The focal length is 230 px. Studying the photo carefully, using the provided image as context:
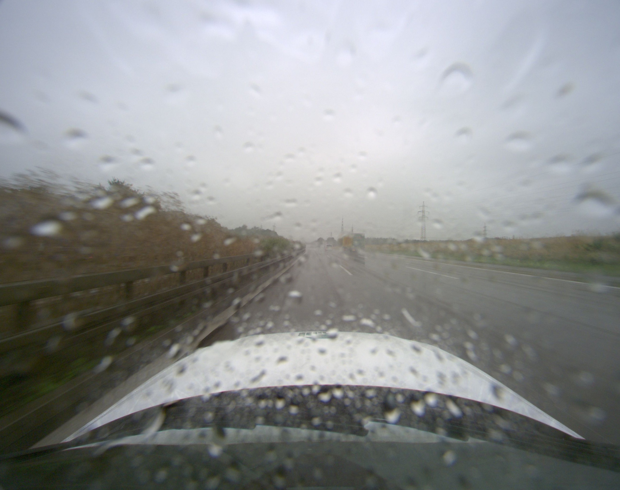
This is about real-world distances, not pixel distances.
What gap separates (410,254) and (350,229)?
13942mm

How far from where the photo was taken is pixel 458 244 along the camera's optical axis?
30.4 metres

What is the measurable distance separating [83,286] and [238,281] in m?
5.04

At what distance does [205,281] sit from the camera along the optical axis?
546 centimetres

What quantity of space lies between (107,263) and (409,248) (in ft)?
146

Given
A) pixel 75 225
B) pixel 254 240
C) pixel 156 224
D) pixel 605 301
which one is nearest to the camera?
pixel 75 225

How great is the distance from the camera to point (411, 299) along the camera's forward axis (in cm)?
638

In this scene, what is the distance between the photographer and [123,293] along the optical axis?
4189 mm

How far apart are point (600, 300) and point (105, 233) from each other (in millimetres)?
10825

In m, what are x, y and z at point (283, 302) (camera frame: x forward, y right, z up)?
(6.19, -0.83, -1.55)

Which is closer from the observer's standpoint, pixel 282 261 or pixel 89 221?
pixel 89 221

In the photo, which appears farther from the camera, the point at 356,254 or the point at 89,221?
the point at 356,254

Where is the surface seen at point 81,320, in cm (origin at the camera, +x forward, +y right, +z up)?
(259, -260, -85)

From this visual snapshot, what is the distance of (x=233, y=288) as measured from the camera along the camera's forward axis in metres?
7.39

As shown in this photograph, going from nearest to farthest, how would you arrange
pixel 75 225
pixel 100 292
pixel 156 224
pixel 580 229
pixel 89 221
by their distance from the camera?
1. pixel 75 225
2. pixel 89 221
3. pixel 100 292
4. pixel 156 224
5. pixel 580 229

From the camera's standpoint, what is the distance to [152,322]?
4001 mm

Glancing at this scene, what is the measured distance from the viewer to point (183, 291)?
187 inches

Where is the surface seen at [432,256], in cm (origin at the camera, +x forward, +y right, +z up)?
(2827, 1444, -150)

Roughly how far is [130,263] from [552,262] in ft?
76.7

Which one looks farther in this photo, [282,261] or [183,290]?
[282,261]

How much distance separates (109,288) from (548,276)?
50.3ft

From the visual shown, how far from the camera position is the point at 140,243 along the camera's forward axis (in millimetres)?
3837

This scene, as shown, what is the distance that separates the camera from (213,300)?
5736 millimetres
